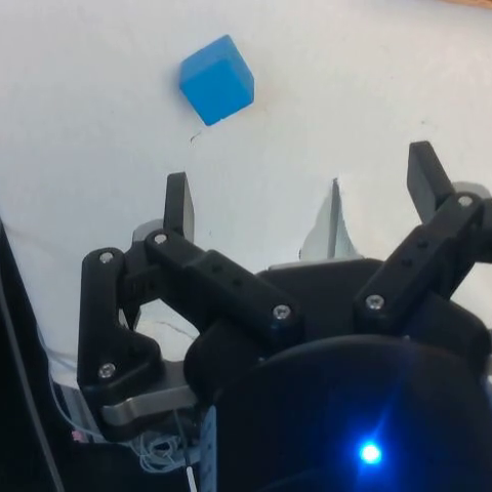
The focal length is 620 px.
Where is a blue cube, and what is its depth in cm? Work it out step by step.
Location: (217, 78)
Endpoints: (198, 51), (234, 113)
Size in the image = √((234 - 198)² + (113 - 51)²) = 72 px
Physical size ≈ 6.6 cm
Distance = focal length × physical size / size in the image = 620 × 6.6 / 72 = 56.8 cm
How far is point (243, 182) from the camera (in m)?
0.67
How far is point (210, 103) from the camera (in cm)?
55.4
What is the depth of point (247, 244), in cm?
72.6
